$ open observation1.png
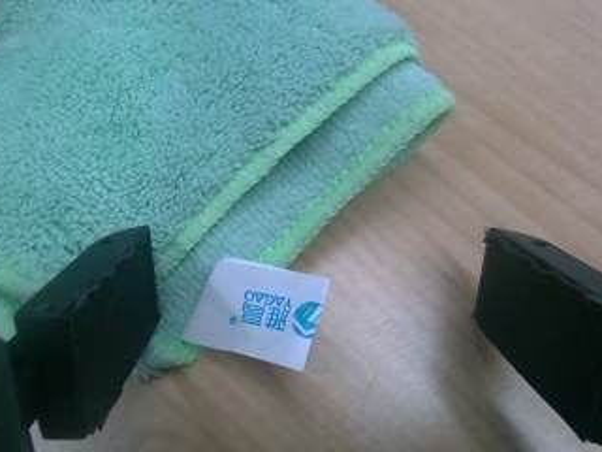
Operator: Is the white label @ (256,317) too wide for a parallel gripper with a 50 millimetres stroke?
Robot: No.
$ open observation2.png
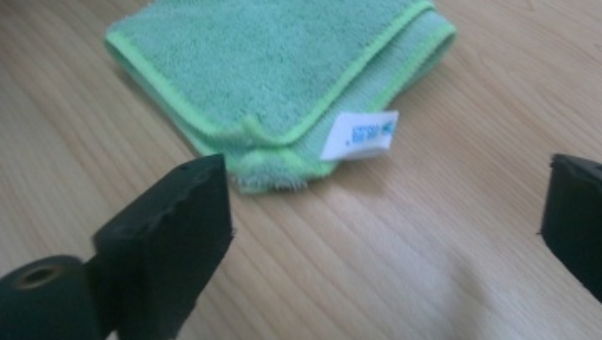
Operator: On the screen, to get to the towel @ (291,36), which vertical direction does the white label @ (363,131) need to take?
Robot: Up.
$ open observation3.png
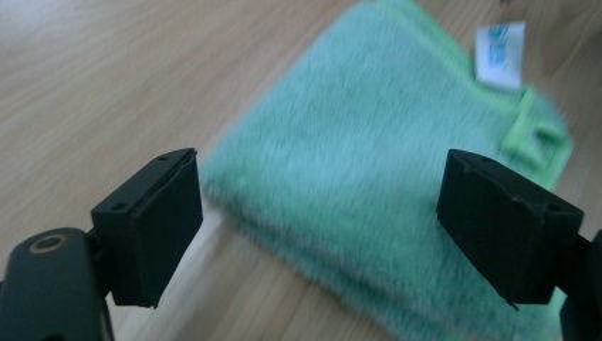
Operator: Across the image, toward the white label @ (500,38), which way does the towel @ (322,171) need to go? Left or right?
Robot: Right.
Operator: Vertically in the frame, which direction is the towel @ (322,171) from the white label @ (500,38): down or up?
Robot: Down.
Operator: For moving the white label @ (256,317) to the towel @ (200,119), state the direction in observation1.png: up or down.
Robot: Up.
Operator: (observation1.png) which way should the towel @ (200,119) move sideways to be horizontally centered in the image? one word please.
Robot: Right.
